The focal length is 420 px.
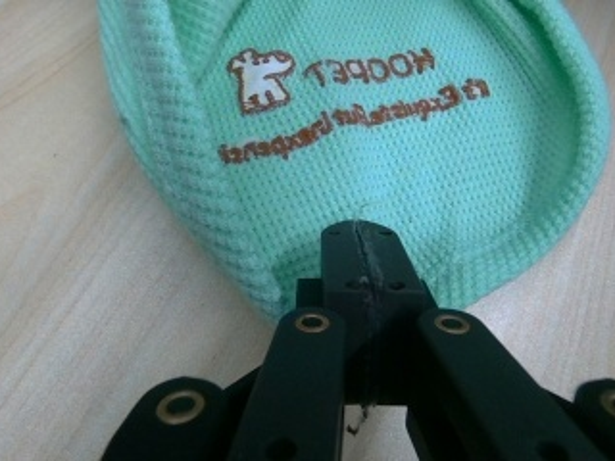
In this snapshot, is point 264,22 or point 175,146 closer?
point 175,146

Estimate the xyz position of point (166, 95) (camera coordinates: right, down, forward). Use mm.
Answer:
(-33, -32, 100)

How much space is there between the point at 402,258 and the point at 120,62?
0.282ft

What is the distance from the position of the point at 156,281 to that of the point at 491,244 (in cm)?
8.7

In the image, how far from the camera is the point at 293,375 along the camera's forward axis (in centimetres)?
5.6

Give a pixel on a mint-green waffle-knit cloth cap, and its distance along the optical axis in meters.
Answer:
[364, 123], 0.114 meters

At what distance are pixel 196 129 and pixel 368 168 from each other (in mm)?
43

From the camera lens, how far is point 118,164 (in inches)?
4.76

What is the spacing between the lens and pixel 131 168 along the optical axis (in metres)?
0.121

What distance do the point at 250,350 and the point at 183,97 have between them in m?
0.064

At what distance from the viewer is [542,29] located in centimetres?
13.3

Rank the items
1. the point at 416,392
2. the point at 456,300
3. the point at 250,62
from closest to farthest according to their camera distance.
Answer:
1. the point at 416,392
2. the point at 456,300
3. the point at 250,62

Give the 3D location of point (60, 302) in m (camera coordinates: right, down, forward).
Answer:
(-0.063, 0.018, 0.107)

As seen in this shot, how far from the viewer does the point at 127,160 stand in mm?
122

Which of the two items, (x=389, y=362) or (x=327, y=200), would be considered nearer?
(x=389, y=362)

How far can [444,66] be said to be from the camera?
130mm

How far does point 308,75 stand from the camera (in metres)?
0.118

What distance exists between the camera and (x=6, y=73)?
12.8 cm
